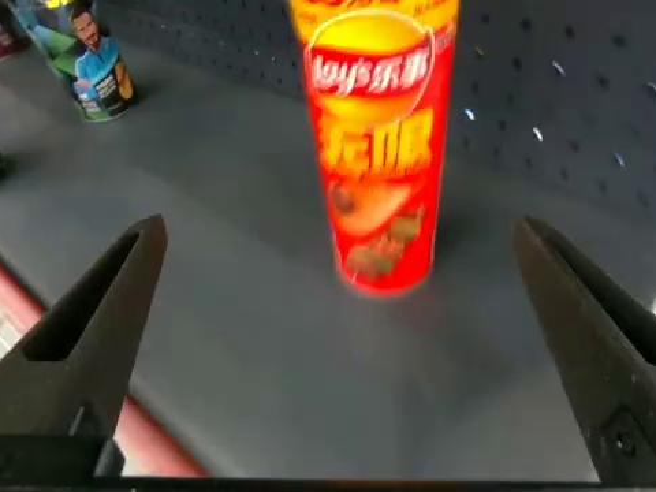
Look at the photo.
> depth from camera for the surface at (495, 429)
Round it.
The surface at (495, 429) appears at a camera distance of 24 centimeters.
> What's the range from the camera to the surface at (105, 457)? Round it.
Measured from the camera, the surface at (105, 457) is 6 centimeters away.
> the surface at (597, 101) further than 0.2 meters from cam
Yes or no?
yes
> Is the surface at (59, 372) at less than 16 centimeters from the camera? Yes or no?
yes
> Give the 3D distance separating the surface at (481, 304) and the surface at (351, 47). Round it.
The surface at (351, 47) lies at a distance from the surface at (481, 304) of about 19 centimeters.
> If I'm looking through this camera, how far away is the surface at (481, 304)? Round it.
In camera coordinates, the surface at (481, 304) has a depth of 29 centimeters.
